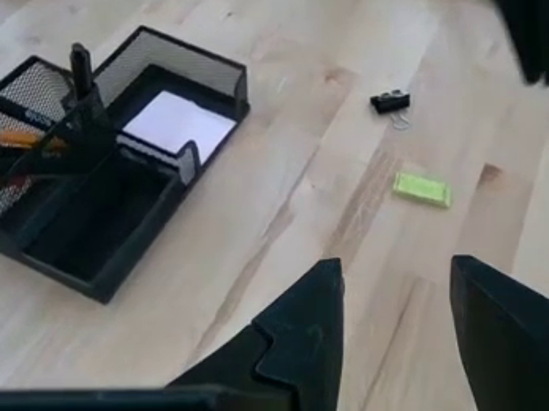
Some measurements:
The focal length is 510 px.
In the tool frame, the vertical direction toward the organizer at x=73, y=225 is down.
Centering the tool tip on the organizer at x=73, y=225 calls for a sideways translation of 21.1 centimeters left.
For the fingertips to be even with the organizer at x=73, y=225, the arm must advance 24.3 centimeters.
